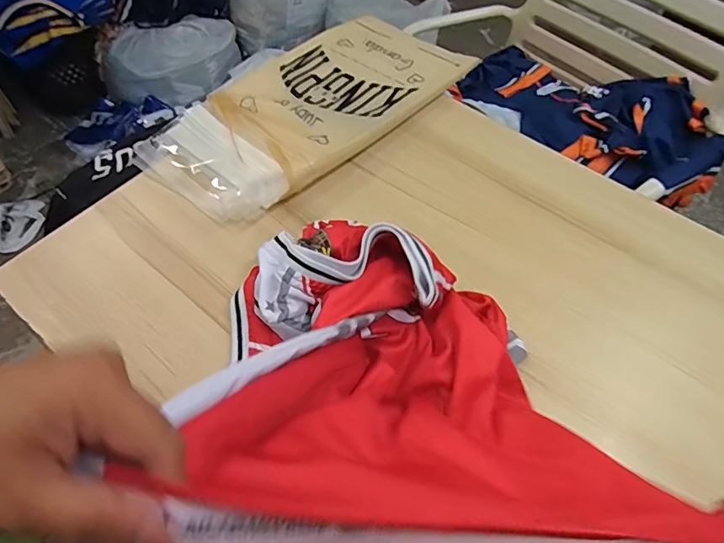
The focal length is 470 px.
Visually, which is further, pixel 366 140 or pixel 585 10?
pixel 585 10

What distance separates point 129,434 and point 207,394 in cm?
11.0

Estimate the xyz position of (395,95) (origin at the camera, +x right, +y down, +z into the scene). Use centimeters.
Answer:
(4.3, -24.1, 64.8)

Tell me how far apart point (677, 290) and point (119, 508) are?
1.908 ft

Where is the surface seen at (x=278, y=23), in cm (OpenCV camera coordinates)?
(-32.7, -95.1, 178.5)

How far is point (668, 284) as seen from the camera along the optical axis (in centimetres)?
54.9

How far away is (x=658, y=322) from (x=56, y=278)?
25.47 inches

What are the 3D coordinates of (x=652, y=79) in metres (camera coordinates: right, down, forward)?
(0.538, -0.358, 0.910)

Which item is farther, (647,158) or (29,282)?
(647,158)

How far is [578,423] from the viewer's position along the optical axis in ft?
1.493

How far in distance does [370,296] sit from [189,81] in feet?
5.014

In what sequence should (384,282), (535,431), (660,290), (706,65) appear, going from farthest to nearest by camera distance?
(706,65)
(660,290)
(384,282)
(535,431)

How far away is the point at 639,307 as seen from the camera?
1.754ft

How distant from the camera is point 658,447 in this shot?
444 mm

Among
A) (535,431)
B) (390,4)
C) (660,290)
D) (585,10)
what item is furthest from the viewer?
(390,4)

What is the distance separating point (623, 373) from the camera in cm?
49.3

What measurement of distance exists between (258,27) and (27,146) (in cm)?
92.9

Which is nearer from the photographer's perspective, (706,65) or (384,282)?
(384,282)

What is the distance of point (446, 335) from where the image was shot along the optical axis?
0.444 m

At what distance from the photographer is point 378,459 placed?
31.8cm

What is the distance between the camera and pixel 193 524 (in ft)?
0.573

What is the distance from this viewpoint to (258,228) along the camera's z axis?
557mm

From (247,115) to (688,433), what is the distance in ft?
1.954
